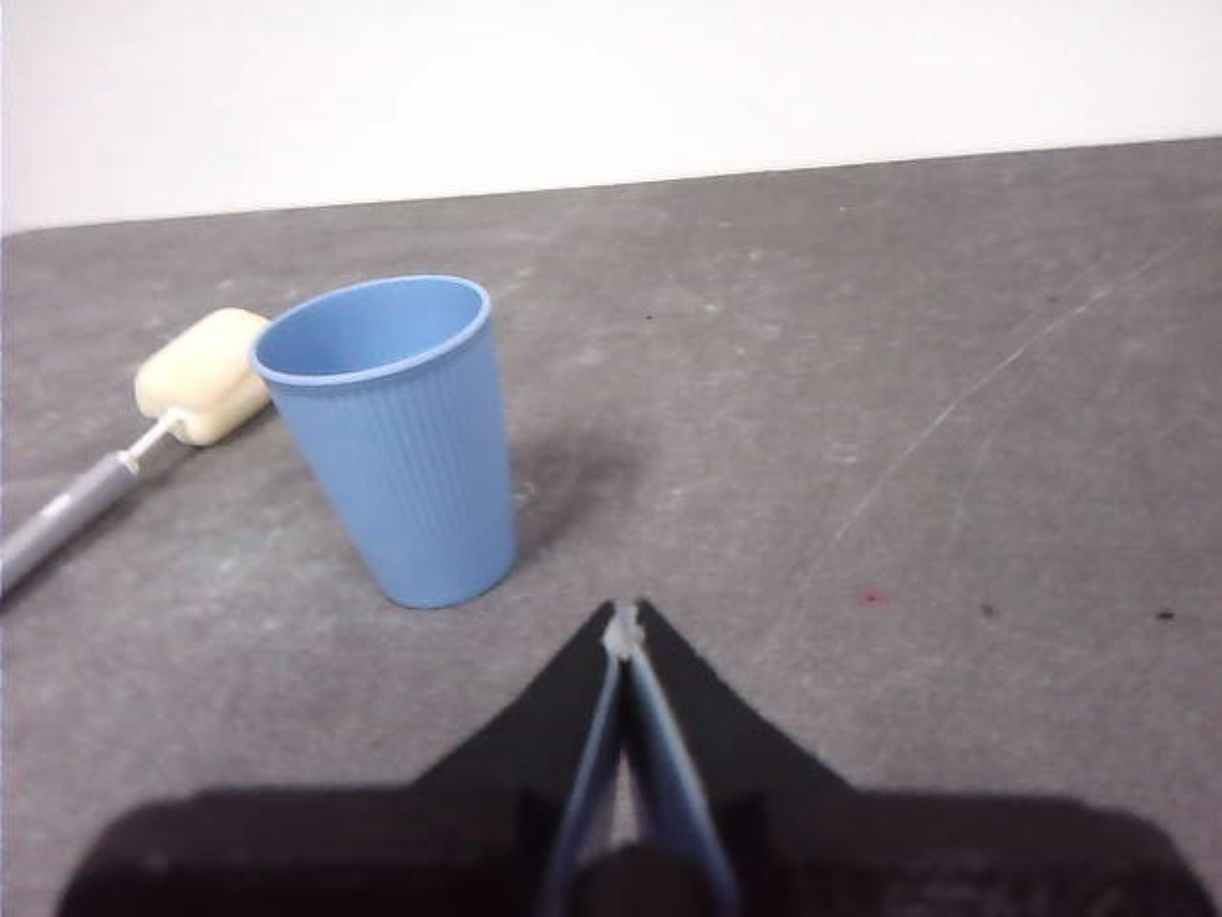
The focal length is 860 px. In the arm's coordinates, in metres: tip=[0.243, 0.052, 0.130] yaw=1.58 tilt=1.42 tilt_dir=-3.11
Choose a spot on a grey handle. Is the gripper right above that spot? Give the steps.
Grey handle: at (117, 472)
Going straight down, the gripper lands: below the picture
Gap right in the picture ≈ -0.260 m
Gap up in the picture ≈ 0.256 m
Picture right, in the arm's axes = (cos(yaw), sin(yaw)) = (cos(1.58), sin(1.58)) = (-0.009, 1.000)
Picture up, in the arm's axes = (-sin(yaw), cos(yaw)) = (-1.000, -0.009)
Move = gap right · picture right + gap up · picture up = -0.260 · (-0.009, 1.000) + 0.256 · (-1.000, -0.009) = (-0.254, -0.262) m
Target = tip + move = (0.243, 0.052) + (-0.254, -0.262) = (-0.011, -0.210) m
Distance to move = √((-0.254)² + (-0.262)²) = 0.365 m
Lined up (within 0.02 m)? 0.365 ≥ 0.02, so no
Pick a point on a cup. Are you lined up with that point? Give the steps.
Cup: at (417, 486)
Going straight down, the gripper lands: below the picture
Gap right in the picture ≈ -0.078 m
Gap up in the picture ≈ 0.144 m
Picture right, in the arm's axes = (cos(yaw), sin(yaw)) = (cos(1.58), sin(1.58)) = (-0.009, 1.000)
Picture up, in the arm's axes = (-sin(yaw), cos(yaw)) = (-1.000, -0.009)
Move = gap right · picture right + gap up · picture up = -0.078 · (-0.009, 1.000) + 0.144 · (-1.000, -0.009) = (-0.143, -0.079) m
Target = tip + move = (0.243, 0.052) + (-0.143, -0.079) = (0.100, -0.027) m
Distance to move = √((-0.143)² + (-0.079)²) = 0.163 m
Lined up (within 0.02 m)? 0.163 ≥ 0.02, so no
